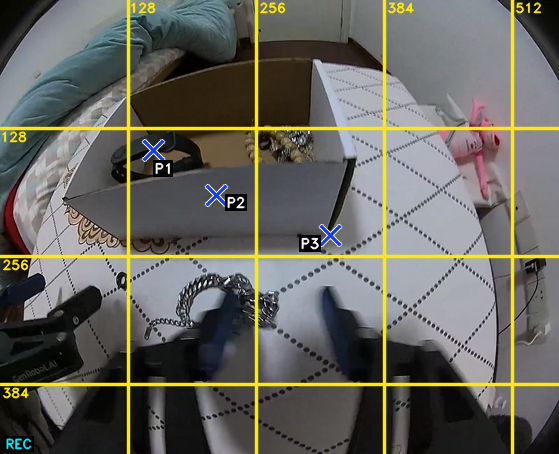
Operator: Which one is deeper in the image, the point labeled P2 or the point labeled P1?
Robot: point labeled P1
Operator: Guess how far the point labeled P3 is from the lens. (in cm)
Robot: 14.3
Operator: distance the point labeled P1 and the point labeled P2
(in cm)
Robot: 7.3
